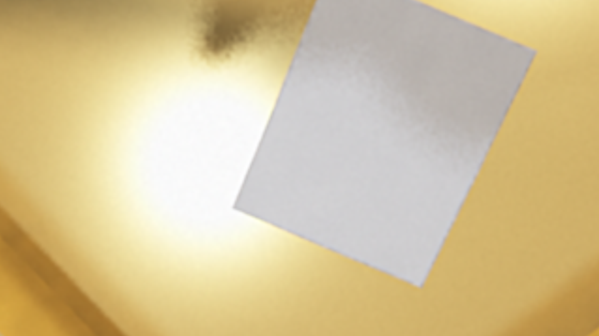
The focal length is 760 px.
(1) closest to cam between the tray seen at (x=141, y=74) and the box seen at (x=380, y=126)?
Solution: The box
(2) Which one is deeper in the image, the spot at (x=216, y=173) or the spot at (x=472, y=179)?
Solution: The spot at (x=216, y=173)
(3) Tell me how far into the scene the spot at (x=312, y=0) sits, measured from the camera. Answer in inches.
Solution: Approx. 9.4 inches
